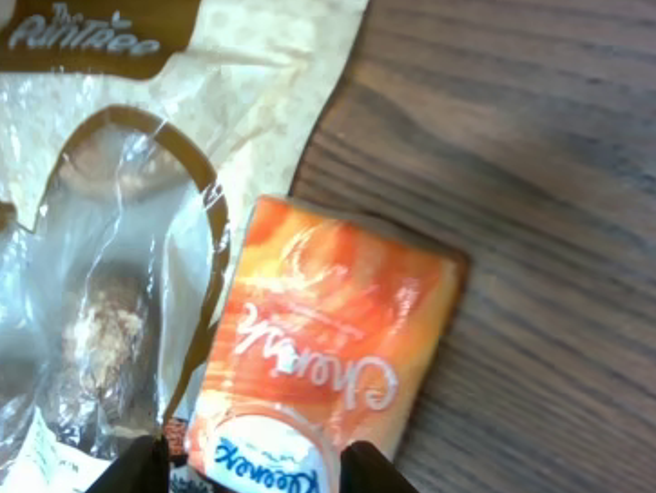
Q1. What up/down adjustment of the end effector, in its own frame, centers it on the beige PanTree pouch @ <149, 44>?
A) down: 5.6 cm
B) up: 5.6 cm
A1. B) up: 5.6 cm

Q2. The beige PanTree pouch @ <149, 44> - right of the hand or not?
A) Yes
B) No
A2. B) No

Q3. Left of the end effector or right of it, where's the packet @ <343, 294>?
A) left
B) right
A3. B) right

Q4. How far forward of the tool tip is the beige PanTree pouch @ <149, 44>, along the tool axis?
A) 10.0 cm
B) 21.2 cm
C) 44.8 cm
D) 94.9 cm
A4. A) 10.0 cm

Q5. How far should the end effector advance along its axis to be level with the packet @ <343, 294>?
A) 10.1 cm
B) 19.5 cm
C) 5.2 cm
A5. C) 5.2 cm

